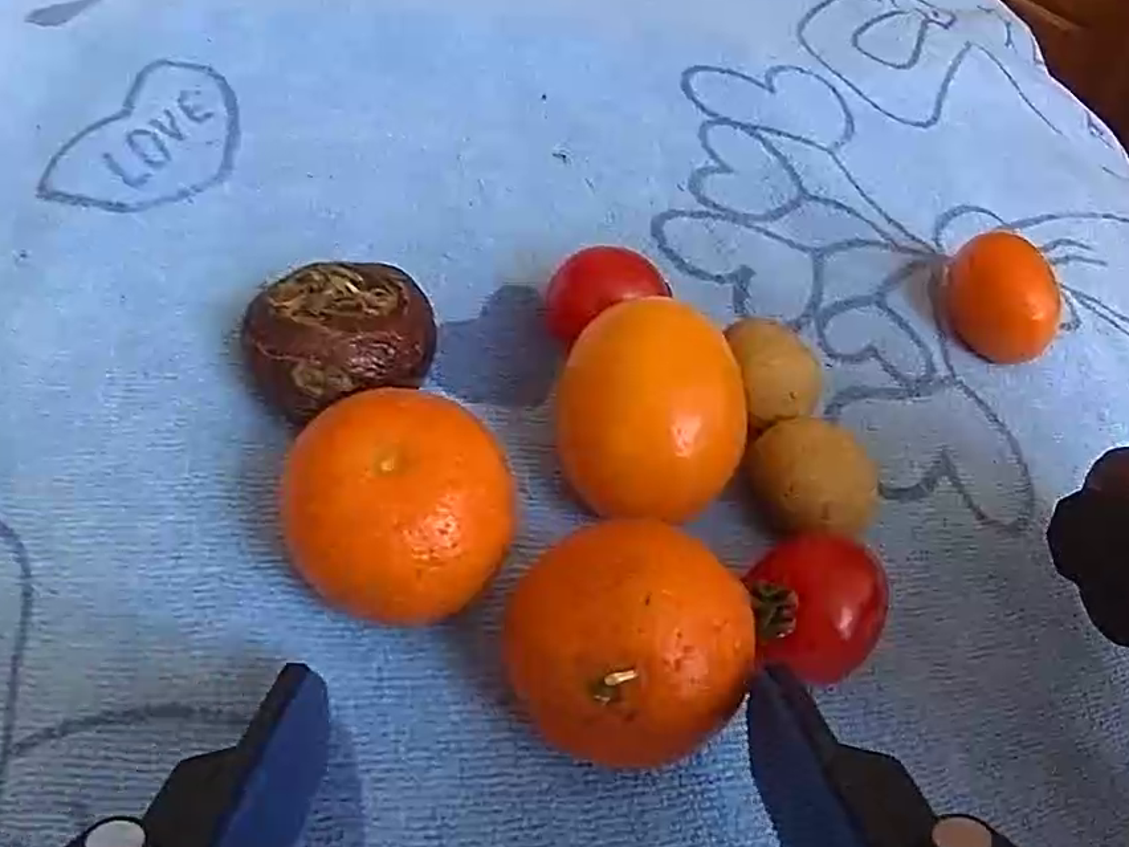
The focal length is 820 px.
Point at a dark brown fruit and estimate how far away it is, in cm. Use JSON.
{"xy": [339, 338], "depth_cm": 14.9}
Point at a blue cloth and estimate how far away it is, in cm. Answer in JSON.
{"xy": [407, 1], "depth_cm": 27.8}
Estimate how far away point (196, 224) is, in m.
0.189
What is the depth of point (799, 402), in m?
0.164
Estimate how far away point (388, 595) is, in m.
0.122
